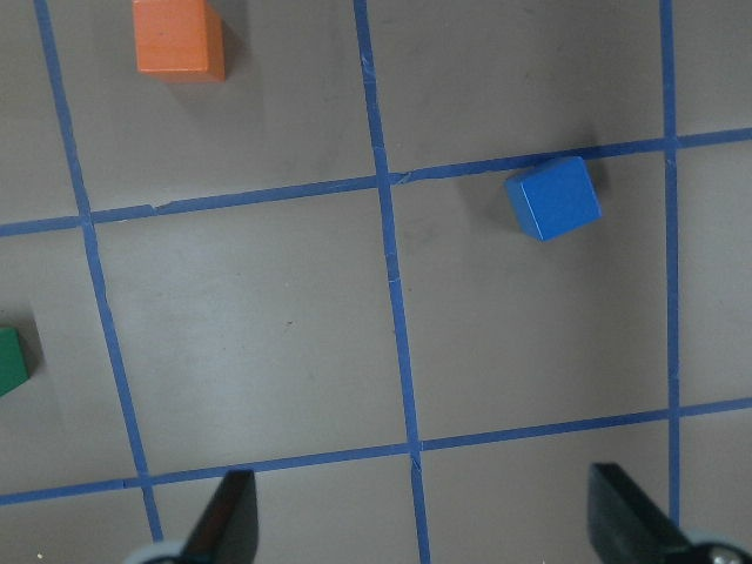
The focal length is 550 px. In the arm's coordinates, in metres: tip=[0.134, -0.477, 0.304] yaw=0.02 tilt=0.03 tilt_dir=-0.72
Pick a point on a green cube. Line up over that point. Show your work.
Green cube: pixel (14, 375)
Where the gripper would land: (385, 302)
Gap right in the image ≈ -0.310 m
Gap up in the image ≈ -0.053 m
Image right, in the arm's axes = (cos(yaw), sin(yaw)) = (cos(0.02), sin(0.02)) = (1.000, 0.020)
Image up, in the arm's axes = (-sin(yaw), cos(yaw)) = (-0.020, 1.000)
Move = gap right · image right + gap up · image up = -0.310 · (1.000, 0.020) + (-0.053) · (-0.020, 1.000) = (-0.309, -0.059) m
Goal = tip + move = (0.134, -0.477) + (-0.309, -0.059) = (-0.175, -0.536) m
Length of the move = √((-0.309)² + (-0.059)²) = 0.315 m
Already lined up (within 0.02 m)? 0.315 ≥ 0.02, so no
